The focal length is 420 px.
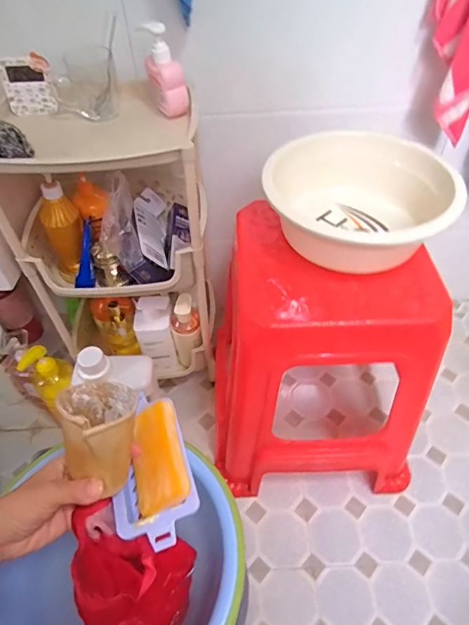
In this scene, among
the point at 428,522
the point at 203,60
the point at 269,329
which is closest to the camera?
the point at 269,329

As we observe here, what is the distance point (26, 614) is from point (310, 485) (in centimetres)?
53.7

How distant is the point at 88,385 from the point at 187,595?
0.337m

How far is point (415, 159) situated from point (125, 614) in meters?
0.694

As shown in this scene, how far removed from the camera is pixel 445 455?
0.887 metres

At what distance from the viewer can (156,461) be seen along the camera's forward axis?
406 millimetres

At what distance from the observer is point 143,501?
1.312 feet

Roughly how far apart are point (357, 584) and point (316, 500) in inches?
6.02

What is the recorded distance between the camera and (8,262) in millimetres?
697

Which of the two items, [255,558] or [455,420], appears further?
[455,420]

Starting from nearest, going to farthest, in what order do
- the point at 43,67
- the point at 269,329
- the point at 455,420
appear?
the point at 269,329 < the point at 43,67 < the point at 455,420

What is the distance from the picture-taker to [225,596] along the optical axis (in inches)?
18.48

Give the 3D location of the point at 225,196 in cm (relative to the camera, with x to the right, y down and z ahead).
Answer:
(-1.9, -25.0, 90.1)

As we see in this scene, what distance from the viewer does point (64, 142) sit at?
66.6 cm

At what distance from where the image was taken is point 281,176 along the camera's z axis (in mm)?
614

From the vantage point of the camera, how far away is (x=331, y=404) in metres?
0.976

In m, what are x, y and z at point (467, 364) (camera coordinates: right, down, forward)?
(0.570, 0.126, 1.017)

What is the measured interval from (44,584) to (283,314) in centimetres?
48.5

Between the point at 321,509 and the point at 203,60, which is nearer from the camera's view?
the point at 203,60

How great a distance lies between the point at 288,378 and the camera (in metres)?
1.039

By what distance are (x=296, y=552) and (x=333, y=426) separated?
10.87 inches

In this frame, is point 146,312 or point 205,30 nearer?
point 205,30

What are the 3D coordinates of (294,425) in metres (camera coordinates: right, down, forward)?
(0.137, 0.259, 0.951)
